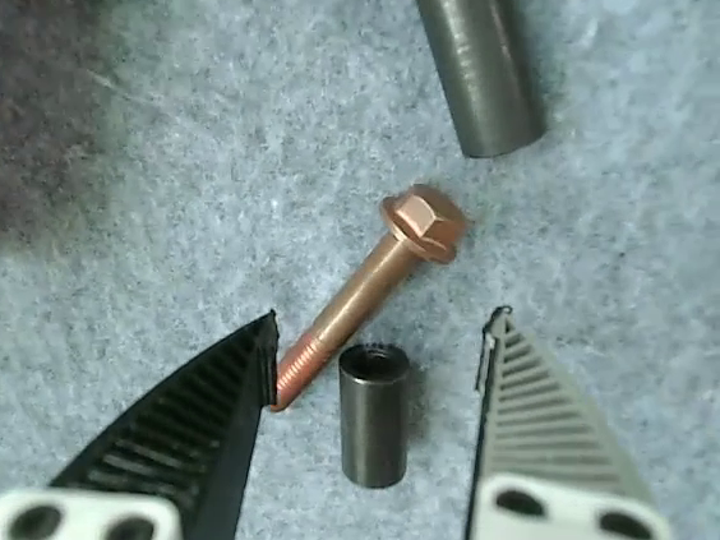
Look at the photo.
how far away is the short sleeve seen at (374, 414) from the camera in this shot
Measure in cm. Leave out the unit.
=> 14.3
I'm curious how wide the short sleeve seen at (374, 414) is. Measure in cm. Leave out the unit.
=> 1.7
Along its longest axis, how long is the short sleeve seen at (374, 414) (cm)? Leave out the unit.
=> 3.8
Measure the straight-line distance from the loose bolt seen at (369, 286) to the short sleeve seen at (374, 414). Measure in cm. Leave out the unit.
=> 3.3
Looking at this photo, what's the depth of the loose bolt seen at (369, 286) (cm)? Leave out the unit.
=> 13.8
